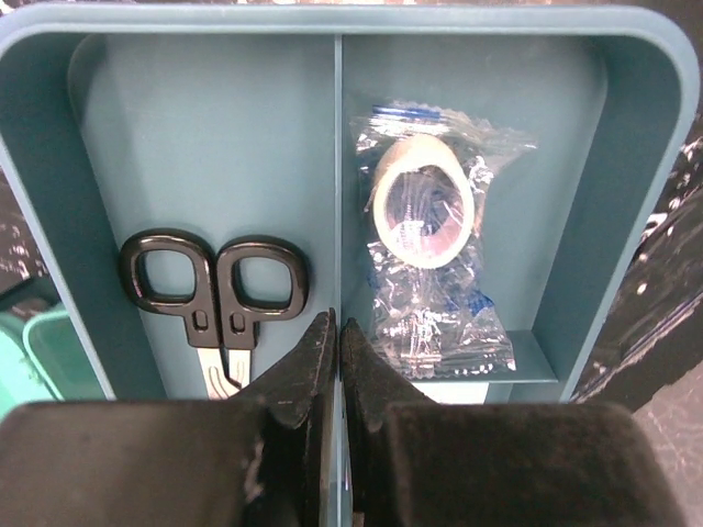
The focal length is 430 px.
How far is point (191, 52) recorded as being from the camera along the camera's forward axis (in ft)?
0.39

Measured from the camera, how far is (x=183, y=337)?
182 mm

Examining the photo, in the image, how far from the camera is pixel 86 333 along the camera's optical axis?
146 millimetres

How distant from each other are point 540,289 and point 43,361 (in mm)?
285

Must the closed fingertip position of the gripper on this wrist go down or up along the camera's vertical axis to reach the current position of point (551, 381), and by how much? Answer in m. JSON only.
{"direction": "down", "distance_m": 0.025}

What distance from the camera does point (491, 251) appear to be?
0.15 meters

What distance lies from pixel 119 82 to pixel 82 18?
2.9 cm

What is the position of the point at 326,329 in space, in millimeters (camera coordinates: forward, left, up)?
(124, 5, -18)

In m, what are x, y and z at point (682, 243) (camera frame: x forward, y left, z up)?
(0.330, -0.264, 0.018)

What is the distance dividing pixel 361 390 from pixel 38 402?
0.06 meters

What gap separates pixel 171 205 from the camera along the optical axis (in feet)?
0.48

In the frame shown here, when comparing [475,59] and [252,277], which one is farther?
[252,277]

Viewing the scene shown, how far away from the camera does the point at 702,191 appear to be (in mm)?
313

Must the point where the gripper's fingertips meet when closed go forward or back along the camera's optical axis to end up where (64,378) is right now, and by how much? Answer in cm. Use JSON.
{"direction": "forward", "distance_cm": 12.7}

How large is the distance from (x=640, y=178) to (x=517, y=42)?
0.05m

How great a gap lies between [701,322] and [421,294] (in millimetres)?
342

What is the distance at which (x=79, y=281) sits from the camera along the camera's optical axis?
5.49 inches

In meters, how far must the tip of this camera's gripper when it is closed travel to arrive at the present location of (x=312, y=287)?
0.02

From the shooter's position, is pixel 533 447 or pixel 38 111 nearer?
pixel 533 447

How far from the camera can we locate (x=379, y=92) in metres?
0.12

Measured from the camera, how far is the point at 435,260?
0.14 m

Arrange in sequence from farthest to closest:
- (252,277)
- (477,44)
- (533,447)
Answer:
(252,277) > (477,44) > (533,447)

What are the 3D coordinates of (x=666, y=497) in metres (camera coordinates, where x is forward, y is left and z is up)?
(0.030, -0.023, -0.016)

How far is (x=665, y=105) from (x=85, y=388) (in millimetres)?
337

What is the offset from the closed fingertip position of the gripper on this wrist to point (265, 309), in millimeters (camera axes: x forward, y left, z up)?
(14, 28, 3)

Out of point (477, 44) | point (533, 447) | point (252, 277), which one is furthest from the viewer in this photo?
point (252, 277)

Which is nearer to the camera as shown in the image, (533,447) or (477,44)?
(533,447)
